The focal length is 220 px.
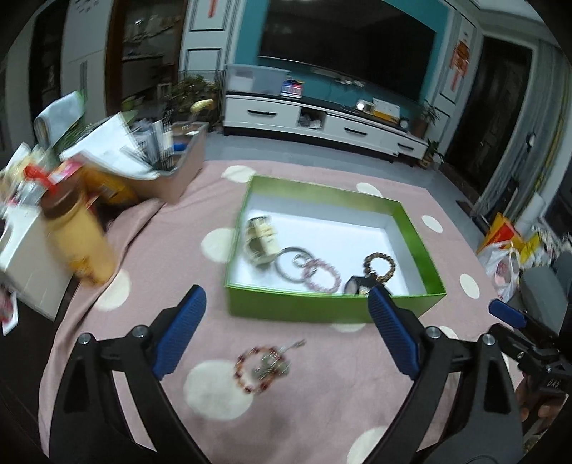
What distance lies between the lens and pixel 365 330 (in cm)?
25.4

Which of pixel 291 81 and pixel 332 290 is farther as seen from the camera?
pixel 291 81

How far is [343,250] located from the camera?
35.5 cm

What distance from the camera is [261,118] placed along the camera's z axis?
1.629 meters

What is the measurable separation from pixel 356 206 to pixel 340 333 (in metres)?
0.223

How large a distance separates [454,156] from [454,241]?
2.753 meters

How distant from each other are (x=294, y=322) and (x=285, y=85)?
1.814 m

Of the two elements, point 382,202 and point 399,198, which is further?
point 399,198

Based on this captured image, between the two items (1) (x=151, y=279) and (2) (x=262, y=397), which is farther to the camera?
(1) (x=151, y=279)

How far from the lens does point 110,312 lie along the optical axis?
0.194 meters

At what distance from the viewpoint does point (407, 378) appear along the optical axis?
20.2 centimetres

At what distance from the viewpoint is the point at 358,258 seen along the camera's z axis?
346mm

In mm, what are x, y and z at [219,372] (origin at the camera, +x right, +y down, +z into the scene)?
(-70, 155, 187)

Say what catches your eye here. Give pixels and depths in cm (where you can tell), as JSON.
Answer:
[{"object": "beige organiser bin", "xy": [172, 168], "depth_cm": 34.7}, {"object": "brown bead bracelet", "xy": [380, 266]}, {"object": "pink bead bracelet", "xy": [322, 275]}, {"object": "yellow jar", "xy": [79, 239]}, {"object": "silver bangle", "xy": [290, 266]}, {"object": "red bead bracelet", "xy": [263, 364]}]

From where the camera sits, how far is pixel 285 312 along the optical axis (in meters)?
0.227

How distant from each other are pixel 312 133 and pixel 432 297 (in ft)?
5.845

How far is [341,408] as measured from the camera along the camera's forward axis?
17.3 cm

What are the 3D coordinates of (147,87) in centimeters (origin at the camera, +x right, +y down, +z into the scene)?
(-214.7, -215.2, 239.1)
